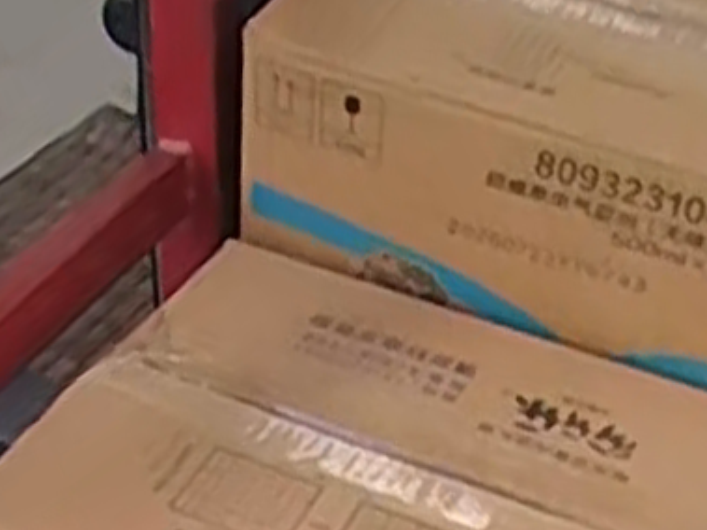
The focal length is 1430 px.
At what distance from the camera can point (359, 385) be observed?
659 millimetres

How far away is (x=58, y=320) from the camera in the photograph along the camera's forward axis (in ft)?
2.261

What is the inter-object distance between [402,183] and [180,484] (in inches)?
7.57

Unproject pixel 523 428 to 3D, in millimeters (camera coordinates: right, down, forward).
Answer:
(75, 72, 643)

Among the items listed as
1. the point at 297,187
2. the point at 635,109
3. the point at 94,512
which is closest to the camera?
the point at 94,512

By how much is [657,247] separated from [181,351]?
222 millimetres

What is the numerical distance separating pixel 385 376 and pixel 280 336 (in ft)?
0.189

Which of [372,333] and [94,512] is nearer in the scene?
[94,512]

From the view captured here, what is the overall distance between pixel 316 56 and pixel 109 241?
0.145m

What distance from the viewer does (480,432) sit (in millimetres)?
638

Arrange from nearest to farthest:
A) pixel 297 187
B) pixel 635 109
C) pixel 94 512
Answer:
pixel 94 512, pixel 635 109, pixel 297 187

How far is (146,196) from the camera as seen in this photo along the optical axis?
2.428ft

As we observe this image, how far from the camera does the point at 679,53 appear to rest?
0.687 metres

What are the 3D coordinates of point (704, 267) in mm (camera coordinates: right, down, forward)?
(155, 1, 649)

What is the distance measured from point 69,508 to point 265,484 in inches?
3.22

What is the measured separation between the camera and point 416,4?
67.4 centimetres

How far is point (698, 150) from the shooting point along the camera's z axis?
63.1 centimetres

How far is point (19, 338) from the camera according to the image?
2.136ft

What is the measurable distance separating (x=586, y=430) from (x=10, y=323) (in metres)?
0.264

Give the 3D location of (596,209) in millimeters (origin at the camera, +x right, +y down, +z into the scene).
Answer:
(109, -25, 654)

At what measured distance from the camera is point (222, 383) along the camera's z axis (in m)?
0.646

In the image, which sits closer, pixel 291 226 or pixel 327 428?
pixel 327 428
